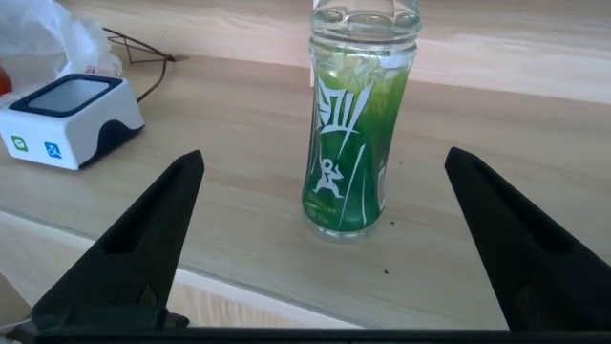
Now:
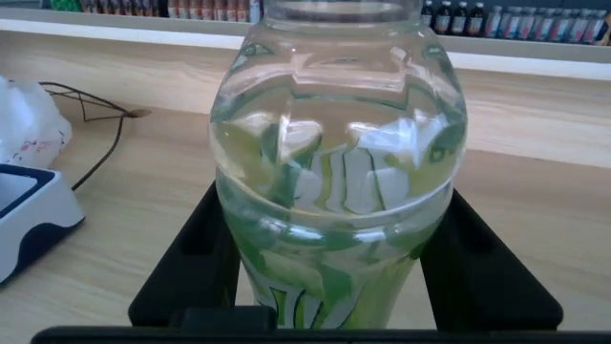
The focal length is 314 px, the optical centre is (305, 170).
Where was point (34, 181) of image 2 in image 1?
[106, 84]
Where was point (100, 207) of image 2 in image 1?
[155, 121]
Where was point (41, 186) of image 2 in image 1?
[112, 88]
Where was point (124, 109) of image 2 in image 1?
[165, 54]
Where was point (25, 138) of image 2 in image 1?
[87, 63]
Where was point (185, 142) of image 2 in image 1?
[224, 79]
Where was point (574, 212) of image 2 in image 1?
[593, 135]
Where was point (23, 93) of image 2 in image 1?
[84, 26]
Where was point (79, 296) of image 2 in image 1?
[148, 176]
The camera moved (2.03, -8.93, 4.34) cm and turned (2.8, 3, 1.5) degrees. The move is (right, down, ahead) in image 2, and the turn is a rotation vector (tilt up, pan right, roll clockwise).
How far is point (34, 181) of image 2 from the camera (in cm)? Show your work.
Match in image 1: (106, 84)
Lens distortion: small
With the camera's turn undone = (106, 84) rotated by (-2.8, -3, -1.5) degrees = (83, 103)
Parallax in y = 103 - 181 = -78 px
Pixels from centre = 103 - 170 = -67 px
Depth = (focal length * move down - pixels from centre * move ahead) / parallax = (314 * (-8.93) - (-67) * 4.34) / (-78) = (-2804.02 - (-290.78)) / (-78) = -2513.24 / (-78) = 32.2 cm
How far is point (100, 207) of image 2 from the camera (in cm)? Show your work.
Match in image 1: (155, 121)
Lens distortion: small
With the camera's turn undone = (155, 121) rotated by (-2.8, -3, -1.5) degrees = (134, 140)
Parallax in y = 140 - 207 = -67 px
Pixels from centre = 140 - 170 = -30 px
Depth = (focal length * move down - pixels from centre * move ahead) / parallax = (314 * (-8.93) - (-30) * 4.34) / (-67) = (-2804.02 - (-130.2)) / (-67) = -2673.82 / (-67) = 39.9 cm
